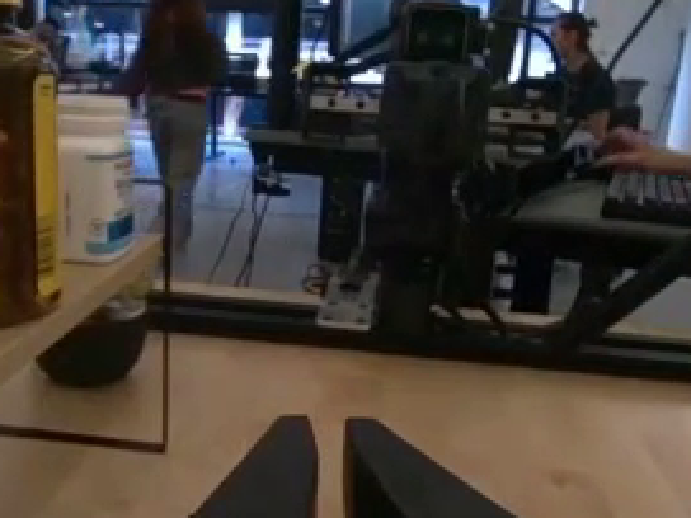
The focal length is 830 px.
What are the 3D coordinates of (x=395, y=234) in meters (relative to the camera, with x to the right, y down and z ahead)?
(0.042, -0.021, 0.756)

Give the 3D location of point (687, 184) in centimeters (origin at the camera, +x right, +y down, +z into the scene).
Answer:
(50.7, -11.0, 130.3)

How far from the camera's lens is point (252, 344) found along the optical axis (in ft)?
2.503

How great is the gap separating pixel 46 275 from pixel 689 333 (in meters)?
0.708

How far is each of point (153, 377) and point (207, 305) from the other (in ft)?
0.571

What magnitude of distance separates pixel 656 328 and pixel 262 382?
429 mm

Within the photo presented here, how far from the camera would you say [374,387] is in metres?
0.679

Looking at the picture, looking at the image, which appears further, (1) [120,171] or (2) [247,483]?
(1) [120,171]

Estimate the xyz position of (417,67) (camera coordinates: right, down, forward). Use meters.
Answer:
(0.050, -0.137, 0.610)

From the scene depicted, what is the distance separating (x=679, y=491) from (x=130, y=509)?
0.349 metres

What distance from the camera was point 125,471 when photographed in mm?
503

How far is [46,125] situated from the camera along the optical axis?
0.306 m

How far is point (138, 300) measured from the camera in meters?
0.638

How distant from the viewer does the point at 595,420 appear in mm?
653

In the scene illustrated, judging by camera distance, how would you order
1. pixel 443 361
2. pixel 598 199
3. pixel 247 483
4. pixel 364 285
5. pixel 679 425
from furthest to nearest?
pixel 598 199, pixel 364 285, pixel 443 361, pixel 679 425, pixel 247 483

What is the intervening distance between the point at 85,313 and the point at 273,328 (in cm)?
41.6

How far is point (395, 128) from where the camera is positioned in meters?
0.619

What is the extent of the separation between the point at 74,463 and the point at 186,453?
0.242 ft

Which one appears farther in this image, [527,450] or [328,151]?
[328,151]

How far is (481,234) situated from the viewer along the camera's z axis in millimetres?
1176

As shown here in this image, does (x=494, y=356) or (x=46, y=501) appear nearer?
(x=46, y=501)

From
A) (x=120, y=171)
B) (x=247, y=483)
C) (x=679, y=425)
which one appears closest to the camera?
(x=247, y=483)

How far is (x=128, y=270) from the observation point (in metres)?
0.429
